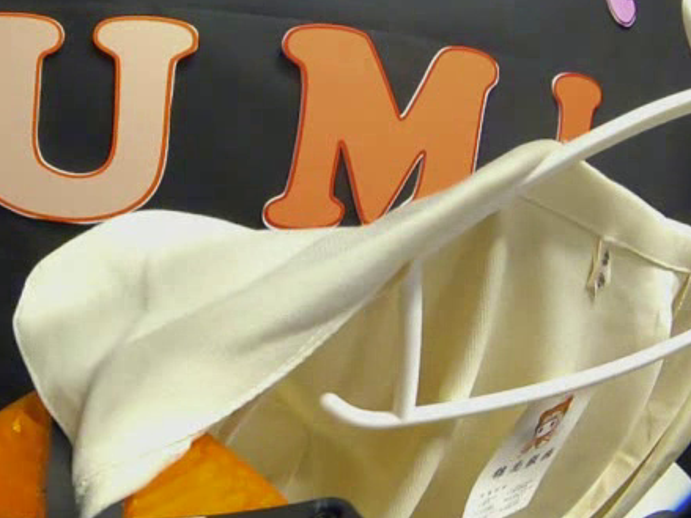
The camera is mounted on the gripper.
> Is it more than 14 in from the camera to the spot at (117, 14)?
yes
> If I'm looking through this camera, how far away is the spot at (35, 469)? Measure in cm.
approximately 9.1 cm
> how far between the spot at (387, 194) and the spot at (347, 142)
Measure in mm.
approximately 118 mm
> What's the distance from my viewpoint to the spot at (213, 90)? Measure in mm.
approximately 649 mm
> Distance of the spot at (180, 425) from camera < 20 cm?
yes
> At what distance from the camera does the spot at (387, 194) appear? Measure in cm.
approximately 79.6 cm
